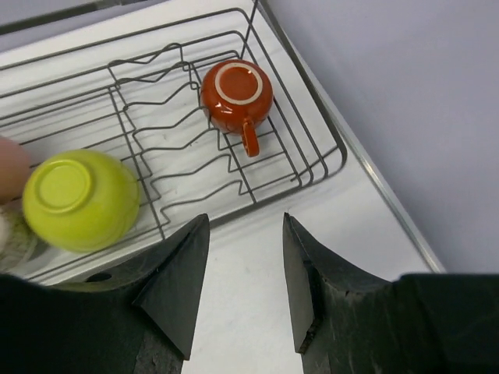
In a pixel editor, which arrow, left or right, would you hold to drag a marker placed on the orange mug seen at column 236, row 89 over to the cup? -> Left.
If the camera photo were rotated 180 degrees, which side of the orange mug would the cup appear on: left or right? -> Right.
